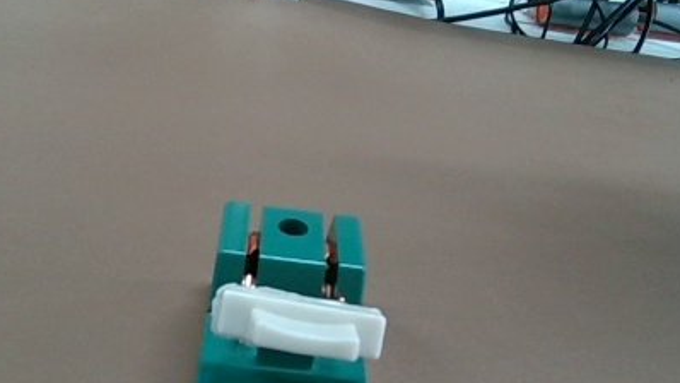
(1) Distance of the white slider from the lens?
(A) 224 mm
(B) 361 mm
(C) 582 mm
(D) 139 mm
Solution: (D) 139 mm
